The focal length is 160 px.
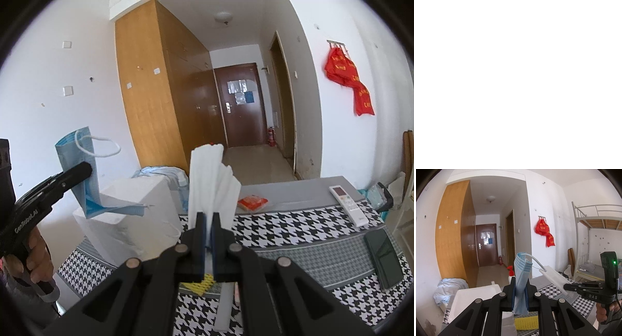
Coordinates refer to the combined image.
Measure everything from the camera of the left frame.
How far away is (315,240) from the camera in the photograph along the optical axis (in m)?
0.267

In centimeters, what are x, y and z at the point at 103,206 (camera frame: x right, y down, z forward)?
(-12.1, 3.6, 15.3)

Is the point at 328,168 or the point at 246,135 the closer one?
the point at 328,168

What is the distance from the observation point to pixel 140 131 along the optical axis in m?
1.518

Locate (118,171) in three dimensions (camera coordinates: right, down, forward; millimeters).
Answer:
(-866, -40, 1370)

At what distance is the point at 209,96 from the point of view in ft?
8.595

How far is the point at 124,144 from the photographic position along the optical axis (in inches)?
57.57

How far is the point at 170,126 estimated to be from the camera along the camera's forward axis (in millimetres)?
1422

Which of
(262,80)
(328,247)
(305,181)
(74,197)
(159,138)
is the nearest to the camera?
(328,247)

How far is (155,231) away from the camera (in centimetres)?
28.9

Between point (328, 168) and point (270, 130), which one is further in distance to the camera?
point (270, 130)

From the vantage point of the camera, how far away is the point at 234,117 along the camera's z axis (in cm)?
358.0

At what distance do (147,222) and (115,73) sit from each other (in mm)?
1767

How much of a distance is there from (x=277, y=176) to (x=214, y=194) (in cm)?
220.0

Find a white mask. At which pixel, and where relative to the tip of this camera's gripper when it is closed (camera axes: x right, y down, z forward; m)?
(211, 181), offset (0.002, -0.032, 0.009)

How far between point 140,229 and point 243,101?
12.288ft

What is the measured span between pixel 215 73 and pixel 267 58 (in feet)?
4.391

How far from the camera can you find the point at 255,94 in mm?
3222
